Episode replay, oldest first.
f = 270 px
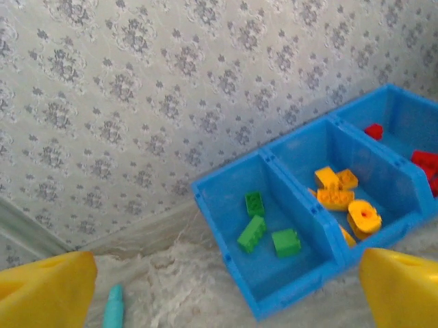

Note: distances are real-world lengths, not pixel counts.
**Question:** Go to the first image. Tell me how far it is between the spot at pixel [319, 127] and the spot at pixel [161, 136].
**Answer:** Approximately 12.3 in.

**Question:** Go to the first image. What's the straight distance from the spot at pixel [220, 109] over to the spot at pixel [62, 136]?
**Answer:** Roughly 11.4 in in a straight line.

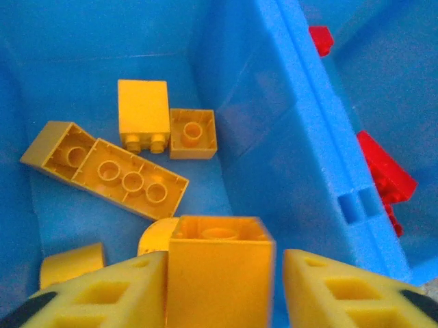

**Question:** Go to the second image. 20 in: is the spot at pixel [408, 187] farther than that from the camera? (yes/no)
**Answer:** no

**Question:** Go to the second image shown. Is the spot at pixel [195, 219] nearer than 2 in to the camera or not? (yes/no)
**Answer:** no

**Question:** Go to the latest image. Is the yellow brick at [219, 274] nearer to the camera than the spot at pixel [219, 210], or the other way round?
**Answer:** The yellow brick at [219, 274] is the nearer one.

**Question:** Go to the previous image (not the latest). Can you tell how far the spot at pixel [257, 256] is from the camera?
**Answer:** Looks like 19.0 in.

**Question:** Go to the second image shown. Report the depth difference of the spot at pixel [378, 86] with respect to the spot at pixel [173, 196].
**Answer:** Around 2.3 in, I think.

